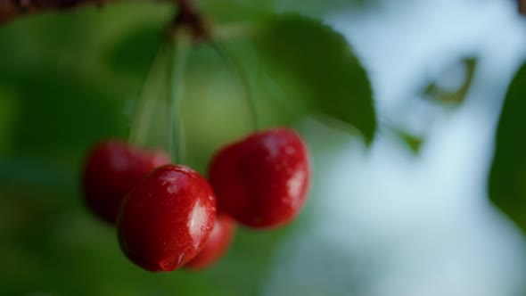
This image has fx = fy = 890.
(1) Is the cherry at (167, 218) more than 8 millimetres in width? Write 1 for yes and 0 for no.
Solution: 1
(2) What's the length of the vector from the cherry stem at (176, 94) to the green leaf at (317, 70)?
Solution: 33 millimetres
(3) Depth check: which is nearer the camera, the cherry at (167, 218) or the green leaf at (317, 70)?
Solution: the cherry
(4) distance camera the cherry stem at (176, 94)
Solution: 203 millimetres
